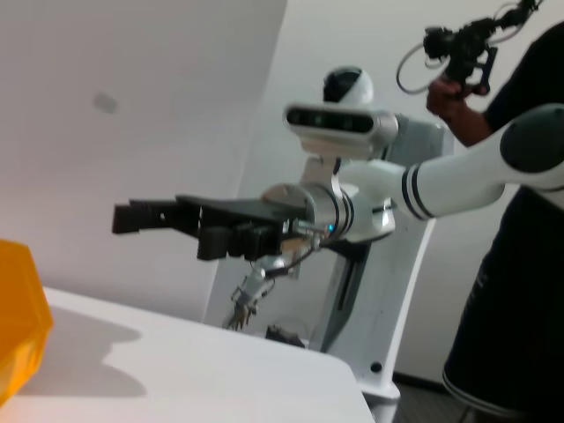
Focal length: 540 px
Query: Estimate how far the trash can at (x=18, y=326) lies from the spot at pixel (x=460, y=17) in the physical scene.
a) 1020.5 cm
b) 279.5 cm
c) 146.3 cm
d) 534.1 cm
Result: b
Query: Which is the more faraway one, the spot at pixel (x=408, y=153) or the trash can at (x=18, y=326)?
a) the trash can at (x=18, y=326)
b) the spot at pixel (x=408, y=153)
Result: b
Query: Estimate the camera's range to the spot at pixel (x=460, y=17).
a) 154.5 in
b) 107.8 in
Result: b
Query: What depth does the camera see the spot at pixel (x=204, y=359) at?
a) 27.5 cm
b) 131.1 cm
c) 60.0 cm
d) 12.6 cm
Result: c
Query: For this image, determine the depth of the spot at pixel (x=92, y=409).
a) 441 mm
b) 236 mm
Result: a
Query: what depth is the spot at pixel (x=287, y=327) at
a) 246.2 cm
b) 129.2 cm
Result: a
